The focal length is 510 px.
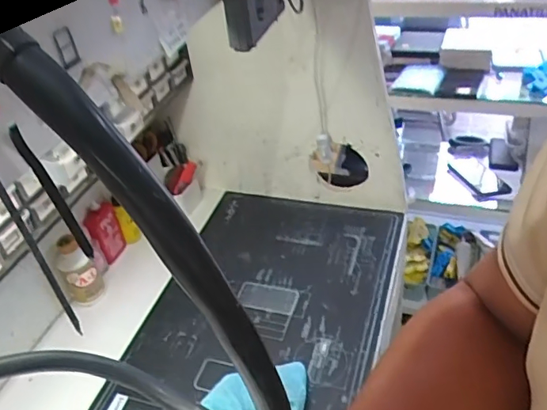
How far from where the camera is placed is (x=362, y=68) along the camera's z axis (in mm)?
818

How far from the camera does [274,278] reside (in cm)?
79.7

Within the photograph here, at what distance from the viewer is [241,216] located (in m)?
0.920

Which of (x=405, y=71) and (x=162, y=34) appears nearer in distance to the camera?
(x=162, y=34)

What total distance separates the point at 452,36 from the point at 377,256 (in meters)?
0.604

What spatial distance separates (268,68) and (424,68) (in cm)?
47.8

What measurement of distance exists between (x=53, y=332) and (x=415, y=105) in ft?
2.583

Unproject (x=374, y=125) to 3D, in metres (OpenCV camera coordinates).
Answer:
(0.162, -0.127, 0.829)

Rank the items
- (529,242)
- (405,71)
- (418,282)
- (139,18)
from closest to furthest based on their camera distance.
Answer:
1. (529,242)
2. (139,18)
3. (405,71)
4. (418,282)

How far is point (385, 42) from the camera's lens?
1.133 metres

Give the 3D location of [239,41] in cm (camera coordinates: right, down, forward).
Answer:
(-3.5, -16.8, 52.6)

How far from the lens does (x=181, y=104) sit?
85.5 cm

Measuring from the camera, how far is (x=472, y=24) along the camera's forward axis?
1117mm

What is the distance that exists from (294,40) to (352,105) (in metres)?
0.164

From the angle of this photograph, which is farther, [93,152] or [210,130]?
[210,130]

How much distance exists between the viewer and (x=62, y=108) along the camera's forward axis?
18.6 centimetres

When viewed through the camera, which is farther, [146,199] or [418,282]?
[418,282]

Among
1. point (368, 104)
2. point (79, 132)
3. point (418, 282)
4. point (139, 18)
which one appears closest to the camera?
point (79, 132)

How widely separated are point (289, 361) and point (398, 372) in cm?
38.3

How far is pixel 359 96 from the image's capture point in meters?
0.840

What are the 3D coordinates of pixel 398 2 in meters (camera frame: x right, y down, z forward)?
(0.219, -0.355, 0.912)

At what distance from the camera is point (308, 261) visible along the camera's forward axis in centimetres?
82.4
